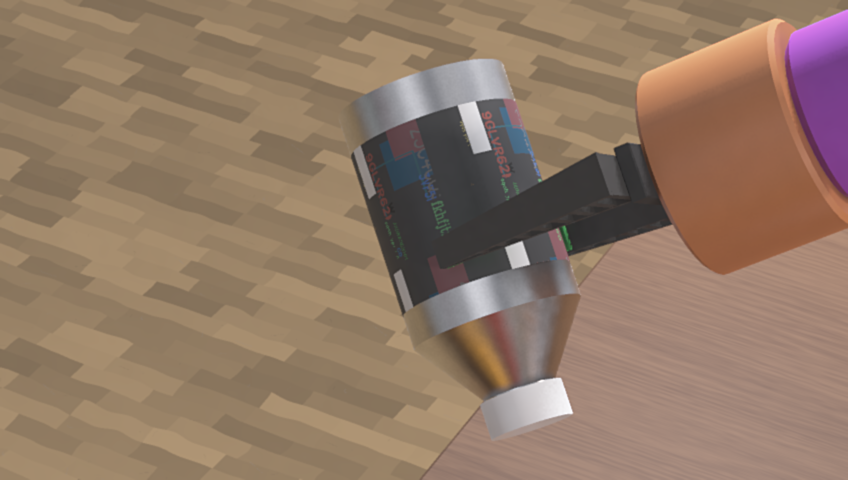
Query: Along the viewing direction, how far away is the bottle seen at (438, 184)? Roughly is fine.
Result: The depth of the bottle seen at (438, 184) is 91 cm.
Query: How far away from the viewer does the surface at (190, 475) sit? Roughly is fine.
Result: Measured from the camera, the surface at (190, 475) is 200 cm away.
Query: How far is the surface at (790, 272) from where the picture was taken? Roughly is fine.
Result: The camera's distance to the surface at (790, 272) comes out to 115 cm.
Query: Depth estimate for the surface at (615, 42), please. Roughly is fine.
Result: The distance between the lens and the surface at (615, 42) is 250 cm.
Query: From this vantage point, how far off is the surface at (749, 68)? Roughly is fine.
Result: From the lens, the surface at (749, 68) is about 86 cm away.
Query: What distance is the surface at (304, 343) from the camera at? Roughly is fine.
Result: The camera is separated from the surface at (304, 343) by 213 cm.
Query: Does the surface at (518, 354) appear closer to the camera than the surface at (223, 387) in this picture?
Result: Yep
